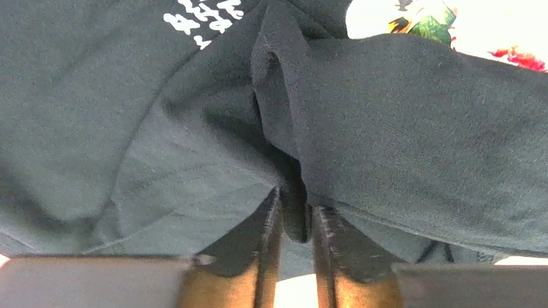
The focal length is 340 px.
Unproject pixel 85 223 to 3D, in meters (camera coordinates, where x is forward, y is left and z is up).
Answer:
(0.211, 0.112, -0.042)

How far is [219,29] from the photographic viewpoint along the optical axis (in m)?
0.13

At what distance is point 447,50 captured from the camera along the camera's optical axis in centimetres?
10.4

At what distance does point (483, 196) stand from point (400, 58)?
0.175 feet

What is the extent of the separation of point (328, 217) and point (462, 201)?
0.05 metres

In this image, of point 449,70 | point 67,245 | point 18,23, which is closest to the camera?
point 449,70

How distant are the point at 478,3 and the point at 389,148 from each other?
0.06 meters

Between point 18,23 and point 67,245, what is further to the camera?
point 67,245

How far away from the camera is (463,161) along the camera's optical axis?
4.18 inches

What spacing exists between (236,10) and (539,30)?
0.11 m

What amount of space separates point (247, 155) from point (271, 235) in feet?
0.15

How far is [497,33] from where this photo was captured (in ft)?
0.38

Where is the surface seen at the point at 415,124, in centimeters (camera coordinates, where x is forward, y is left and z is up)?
(10.8, -4.6, 1.0)

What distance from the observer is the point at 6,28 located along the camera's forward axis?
0.461 ft

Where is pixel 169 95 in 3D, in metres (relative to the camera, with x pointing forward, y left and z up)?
(0.142, 0.042, 0.024)

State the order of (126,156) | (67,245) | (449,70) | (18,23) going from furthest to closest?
(67,245) → (126,156) → (18,23) → (449,70)

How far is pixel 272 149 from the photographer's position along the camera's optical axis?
134 millimetres

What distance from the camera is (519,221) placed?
0.11 metres

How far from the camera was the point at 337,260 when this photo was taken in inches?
2.79

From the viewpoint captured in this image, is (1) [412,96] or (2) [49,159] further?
(2) [49,159]

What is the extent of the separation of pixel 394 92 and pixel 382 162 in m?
0.02

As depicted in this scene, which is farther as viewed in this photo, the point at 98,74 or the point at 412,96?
the point at 98,74

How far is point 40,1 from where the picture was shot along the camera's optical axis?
13.1 centimetres
